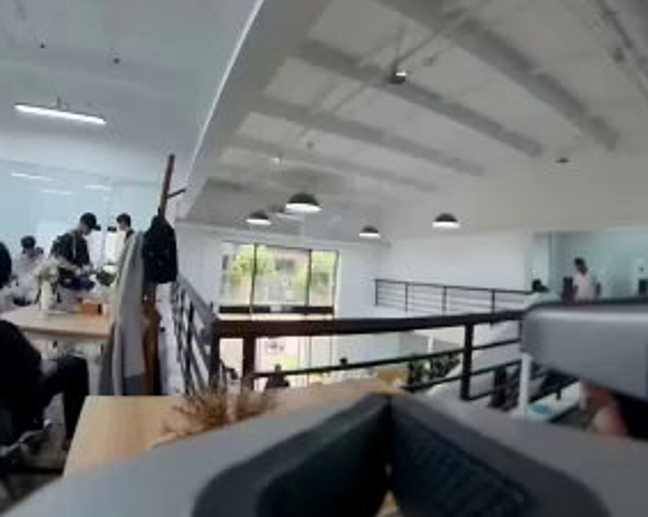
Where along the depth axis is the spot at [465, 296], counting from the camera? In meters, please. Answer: about 6.277 m
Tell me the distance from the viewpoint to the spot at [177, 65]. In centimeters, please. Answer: about 390.9 cm
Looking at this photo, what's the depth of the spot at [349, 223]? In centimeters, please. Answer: about 721.6 cm
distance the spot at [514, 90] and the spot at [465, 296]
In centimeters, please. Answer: about 389.2 cm
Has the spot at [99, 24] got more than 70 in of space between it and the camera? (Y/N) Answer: Y
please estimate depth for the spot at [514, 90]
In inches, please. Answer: about 147.8 in
